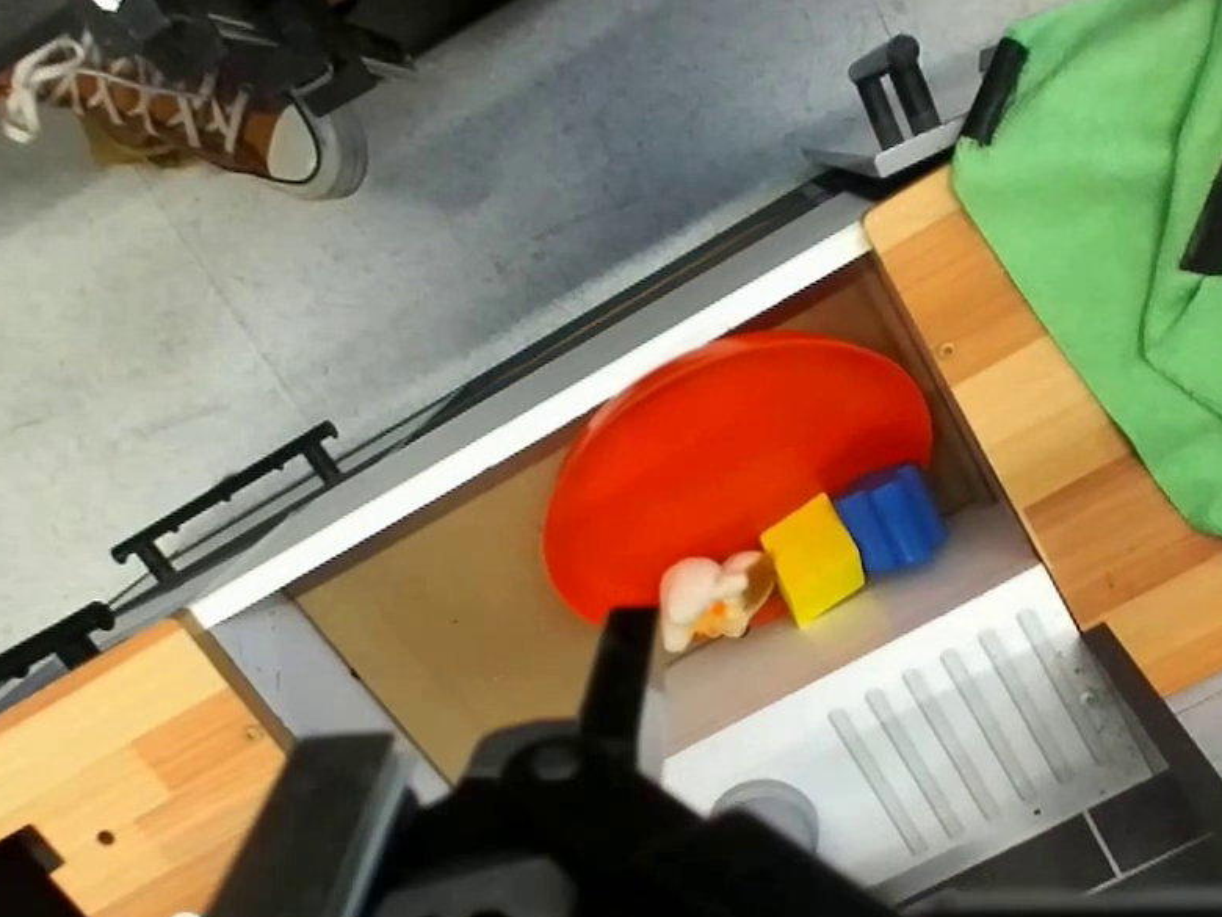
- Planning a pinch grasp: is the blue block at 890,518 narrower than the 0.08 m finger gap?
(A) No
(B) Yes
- (B)
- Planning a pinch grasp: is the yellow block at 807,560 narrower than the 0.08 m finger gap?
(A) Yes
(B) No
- (A)
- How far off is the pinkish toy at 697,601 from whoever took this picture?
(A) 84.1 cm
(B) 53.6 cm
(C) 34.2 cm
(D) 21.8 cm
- (B)
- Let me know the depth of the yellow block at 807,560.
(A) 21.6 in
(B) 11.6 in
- (A)
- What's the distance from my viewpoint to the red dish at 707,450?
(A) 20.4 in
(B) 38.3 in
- (A)
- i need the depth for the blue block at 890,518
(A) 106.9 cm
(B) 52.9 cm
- (B)
